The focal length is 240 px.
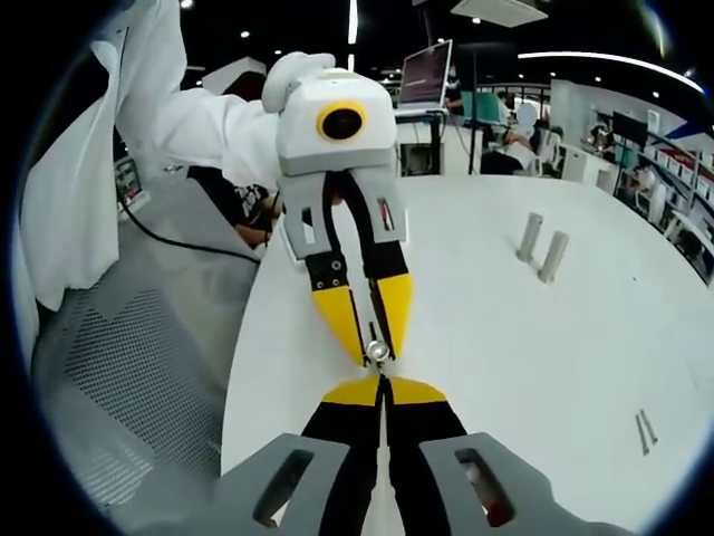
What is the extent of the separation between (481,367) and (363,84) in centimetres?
21.6

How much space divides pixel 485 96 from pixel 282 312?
198.2 centimetres

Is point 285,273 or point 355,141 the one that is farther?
point 285,273

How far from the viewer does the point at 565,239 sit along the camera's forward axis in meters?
0.20

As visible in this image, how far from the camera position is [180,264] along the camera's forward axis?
206 millimetres

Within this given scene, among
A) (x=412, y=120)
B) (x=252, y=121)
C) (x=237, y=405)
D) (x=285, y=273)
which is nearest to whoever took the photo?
(x=237, y=405)

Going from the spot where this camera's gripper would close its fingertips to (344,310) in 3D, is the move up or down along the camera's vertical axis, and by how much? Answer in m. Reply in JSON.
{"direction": "up", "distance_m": 0.041}

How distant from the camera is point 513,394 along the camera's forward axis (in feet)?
0.47

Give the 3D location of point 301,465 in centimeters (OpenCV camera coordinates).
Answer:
(-2.0, 5.4, 4.8)

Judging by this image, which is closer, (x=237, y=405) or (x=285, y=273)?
(x=237, y=405)

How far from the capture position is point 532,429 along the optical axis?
0.12 meters

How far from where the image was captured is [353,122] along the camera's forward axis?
0.11m

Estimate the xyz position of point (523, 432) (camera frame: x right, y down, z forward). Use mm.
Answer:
(113, 118, 118)

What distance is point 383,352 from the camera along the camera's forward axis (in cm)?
12.2

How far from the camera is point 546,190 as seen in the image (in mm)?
501

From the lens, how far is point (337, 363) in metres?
0.19

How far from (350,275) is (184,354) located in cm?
21.1

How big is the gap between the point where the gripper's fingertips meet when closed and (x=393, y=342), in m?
0.03

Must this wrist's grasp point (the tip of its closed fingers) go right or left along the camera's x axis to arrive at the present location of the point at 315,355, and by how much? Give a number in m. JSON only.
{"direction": "left", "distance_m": 0.054}

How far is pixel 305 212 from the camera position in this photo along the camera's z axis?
14.2cm

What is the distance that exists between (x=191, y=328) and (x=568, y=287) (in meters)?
0.45

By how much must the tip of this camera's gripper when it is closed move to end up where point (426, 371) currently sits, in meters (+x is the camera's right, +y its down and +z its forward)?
(0.040, 0.017, 0.050)

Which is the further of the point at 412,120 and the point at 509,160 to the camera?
the point at 509,160

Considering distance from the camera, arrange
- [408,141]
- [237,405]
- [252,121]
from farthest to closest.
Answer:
[408,141], [252,121], [237,405]

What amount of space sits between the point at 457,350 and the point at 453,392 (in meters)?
0.04

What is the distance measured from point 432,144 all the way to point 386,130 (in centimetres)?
80.7

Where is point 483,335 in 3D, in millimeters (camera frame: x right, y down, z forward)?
(103, 57, 195)
